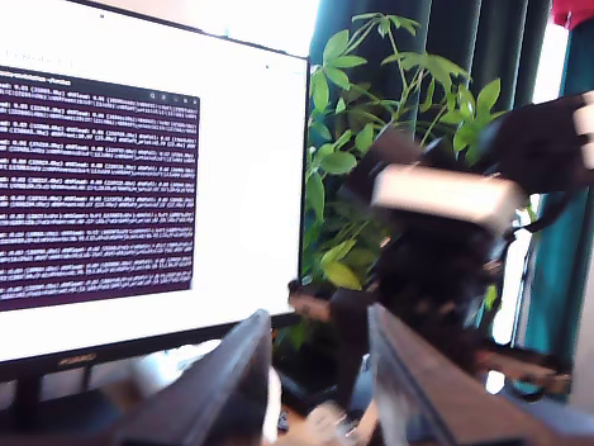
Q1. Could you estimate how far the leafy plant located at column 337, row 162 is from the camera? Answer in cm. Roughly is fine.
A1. Approx. 71 cm.

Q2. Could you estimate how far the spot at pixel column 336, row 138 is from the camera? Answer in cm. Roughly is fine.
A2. Approx. 91 cm.

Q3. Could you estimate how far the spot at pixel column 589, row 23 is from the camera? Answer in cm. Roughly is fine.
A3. Approx. 177 cm.

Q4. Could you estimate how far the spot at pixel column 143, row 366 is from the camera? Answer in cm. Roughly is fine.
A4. Approx. 71 cm.

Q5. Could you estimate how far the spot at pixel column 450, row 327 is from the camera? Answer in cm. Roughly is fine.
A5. Approx. 32 cm.

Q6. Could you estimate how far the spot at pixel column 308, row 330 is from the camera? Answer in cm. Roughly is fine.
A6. Approx. 82 cm.

